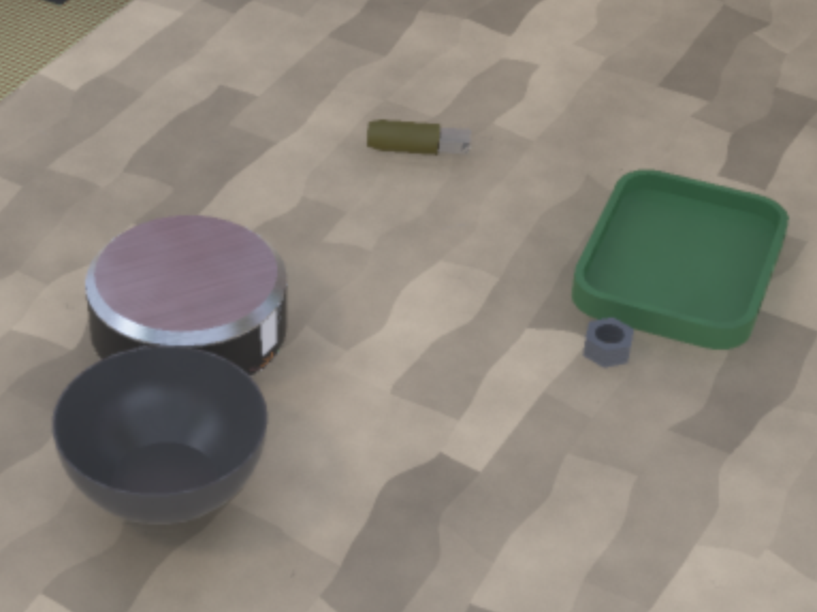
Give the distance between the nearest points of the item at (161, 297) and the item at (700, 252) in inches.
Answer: 5.0
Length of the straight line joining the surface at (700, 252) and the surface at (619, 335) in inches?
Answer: 2.9
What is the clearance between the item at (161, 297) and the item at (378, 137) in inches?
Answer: 4.5
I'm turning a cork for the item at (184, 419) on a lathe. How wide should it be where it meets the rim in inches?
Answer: 3.2
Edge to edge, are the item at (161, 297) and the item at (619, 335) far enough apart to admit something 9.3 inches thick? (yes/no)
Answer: no
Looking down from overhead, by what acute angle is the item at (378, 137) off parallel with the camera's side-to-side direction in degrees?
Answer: 5
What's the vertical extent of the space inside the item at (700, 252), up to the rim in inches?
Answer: 0.3
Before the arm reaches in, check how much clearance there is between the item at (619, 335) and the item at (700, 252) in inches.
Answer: 0.3
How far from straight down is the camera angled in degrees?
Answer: 50
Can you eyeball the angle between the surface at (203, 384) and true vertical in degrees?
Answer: 22
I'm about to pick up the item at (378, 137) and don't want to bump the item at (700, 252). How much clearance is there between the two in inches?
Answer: 2.9
